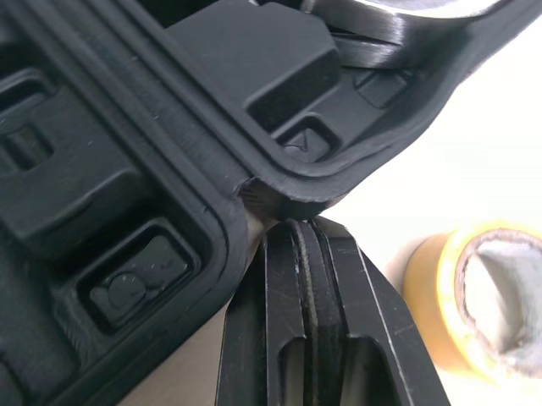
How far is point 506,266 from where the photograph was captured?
10.5 cm

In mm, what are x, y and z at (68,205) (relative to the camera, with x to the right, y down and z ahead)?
(-51, 0, 83)

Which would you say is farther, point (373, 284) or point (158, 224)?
point (158, 224)

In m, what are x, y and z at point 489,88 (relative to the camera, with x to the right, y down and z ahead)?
(0.092, -0.049, 0.138)

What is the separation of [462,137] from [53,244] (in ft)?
0.461

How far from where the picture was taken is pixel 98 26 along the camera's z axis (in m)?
0.094

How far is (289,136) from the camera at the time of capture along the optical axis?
0.096 m

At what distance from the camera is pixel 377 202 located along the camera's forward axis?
0.368 ft

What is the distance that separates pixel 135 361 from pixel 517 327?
106mm

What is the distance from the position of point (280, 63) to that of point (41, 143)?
7.0 cm

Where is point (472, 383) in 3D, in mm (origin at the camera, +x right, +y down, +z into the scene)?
(59, 53, 96)

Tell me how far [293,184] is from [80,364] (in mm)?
62

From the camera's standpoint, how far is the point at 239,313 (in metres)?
0.064

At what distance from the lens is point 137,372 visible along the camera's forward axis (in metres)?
0.072

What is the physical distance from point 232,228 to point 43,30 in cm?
7.9

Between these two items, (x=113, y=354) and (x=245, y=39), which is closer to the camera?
(x=113, y=354)

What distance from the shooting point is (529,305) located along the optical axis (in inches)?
3.84

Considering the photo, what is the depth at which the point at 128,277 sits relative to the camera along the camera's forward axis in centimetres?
8.3

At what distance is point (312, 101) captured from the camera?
104 mm
